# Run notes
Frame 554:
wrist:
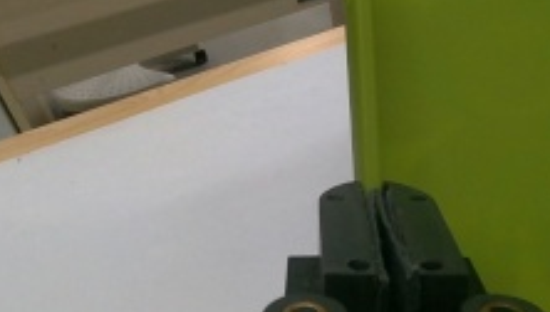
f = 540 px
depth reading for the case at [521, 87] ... 13.5cm
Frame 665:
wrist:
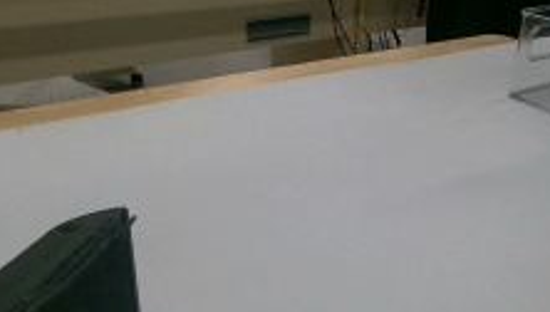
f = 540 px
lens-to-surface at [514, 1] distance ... 131.4cm
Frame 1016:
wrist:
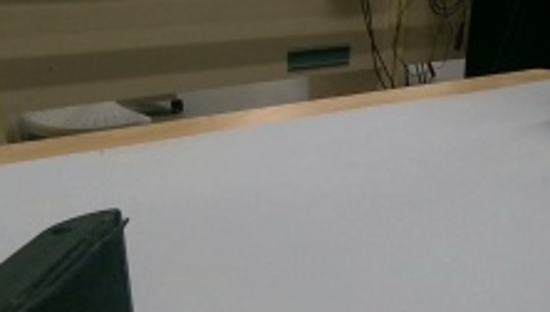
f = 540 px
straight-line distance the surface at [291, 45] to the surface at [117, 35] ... 48.7cm
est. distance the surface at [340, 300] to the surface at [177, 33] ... 131.8cm
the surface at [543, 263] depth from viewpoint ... 28.3cm
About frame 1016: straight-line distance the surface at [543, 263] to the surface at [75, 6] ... 131.9cm
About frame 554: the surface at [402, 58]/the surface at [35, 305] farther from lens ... The surface at [35, 305]
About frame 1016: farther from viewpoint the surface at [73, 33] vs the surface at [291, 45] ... The surface at [291, 45]
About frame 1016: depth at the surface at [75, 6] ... 136.7cm
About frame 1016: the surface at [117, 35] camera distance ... 143.0cm
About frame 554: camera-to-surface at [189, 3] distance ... 144.8cm
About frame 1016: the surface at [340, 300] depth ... 26.0cm
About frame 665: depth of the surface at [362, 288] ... 24.6cm
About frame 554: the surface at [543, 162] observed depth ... 13.3cm
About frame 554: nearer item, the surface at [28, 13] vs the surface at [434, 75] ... The surface at [434, 75]
